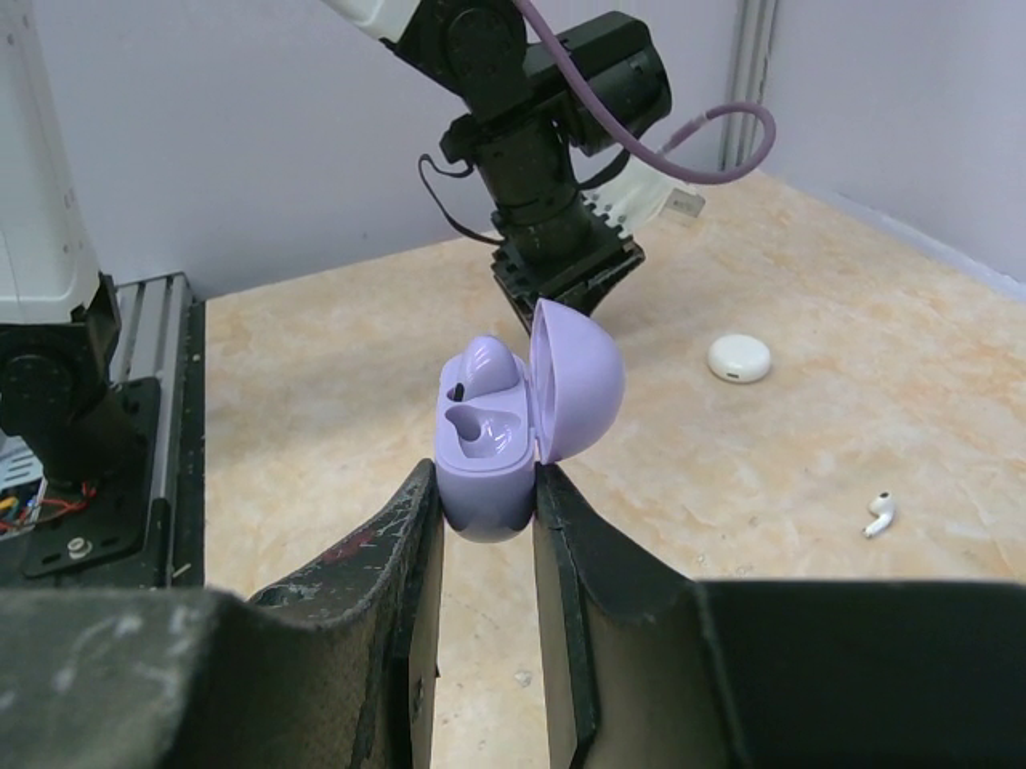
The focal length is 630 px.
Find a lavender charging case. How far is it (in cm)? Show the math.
Pixel: (507, 412)
Edges: (441, 497), (592, 320)
Size in the image = sqrt((592 - 441)^2 + (497 - 320)^2) = 233 px
Real size: about 4.8 cm
Depth = focal length * real size / size in the image = 630 * 4.8 / 233 = 13.0 cm
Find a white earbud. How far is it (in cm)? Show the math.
Pixel: (882, 505)
Edges: (875, 536), (886, 493)
Size in the image = sqrt((886 - 875)^2 + (536 - 493)^2) = 44 px
Real size: about 2.8 cm
Depth = focal length * real size / size in the image = 630 * 2.8 / 44 = 40.1 cm
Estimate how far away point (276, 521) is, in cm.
42.9
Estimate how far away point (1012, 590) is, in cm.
3.5
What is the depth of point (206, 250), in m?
0.71
